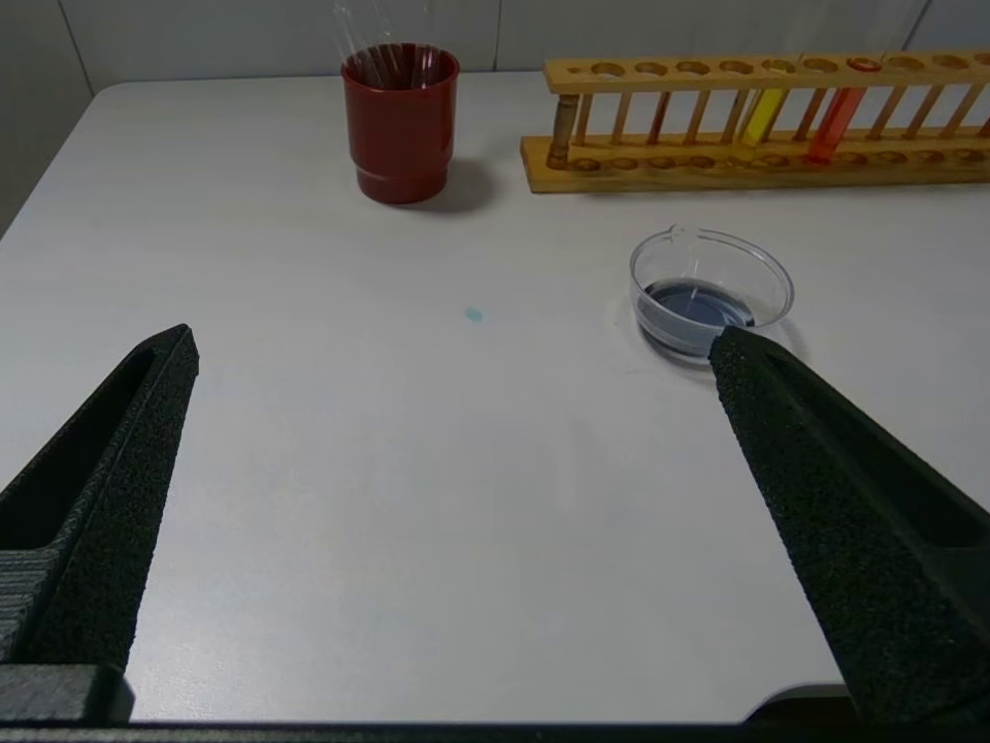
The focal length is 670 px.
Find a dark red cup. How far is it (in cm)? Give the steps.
Pixel: (399, 120)
Edge pixels: (349, 133), (454, 124)
Size in pixels = √((454 - 349)² + (133 - 124)²) = 105 px
Actual size ≈ 7.3 cm
Distance = focal length · actual size / size in pixels = 670 · 7.3 / 105 = 46.6 cm
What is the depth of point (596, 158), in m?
0.516
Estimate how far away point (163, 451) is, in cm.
10.8
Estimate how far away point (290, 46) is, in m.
0.642
